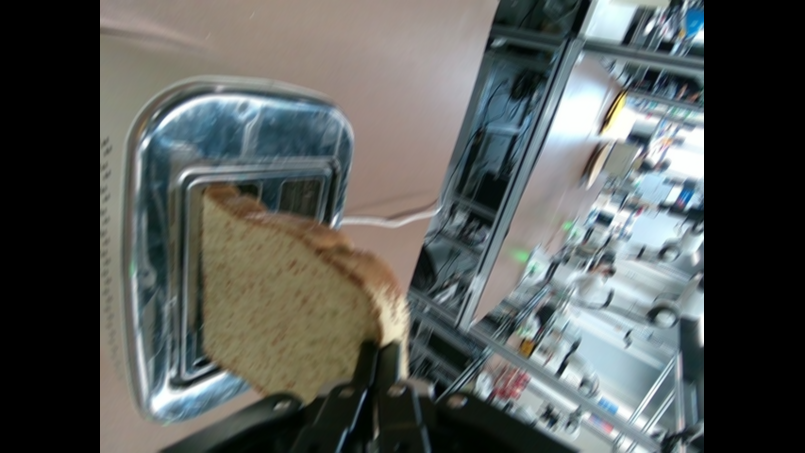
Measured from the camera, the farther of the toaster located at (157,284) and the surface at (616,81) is the surface at (616,81).
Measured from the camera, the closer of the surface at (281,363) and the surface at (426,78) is the surface at (281,363).
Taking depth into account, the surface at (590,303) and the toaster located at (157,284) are 194.7 cm apart.
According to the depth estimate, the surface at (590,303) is 179.9 cm from the camera.
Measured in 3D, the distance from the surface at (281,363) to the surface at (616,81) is 203.8 cm.
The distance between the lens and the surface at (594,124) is 177.1 cm.
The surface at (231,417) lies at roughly 10.3 cm from the camera.
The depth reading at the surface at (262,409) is 10.6 cm.
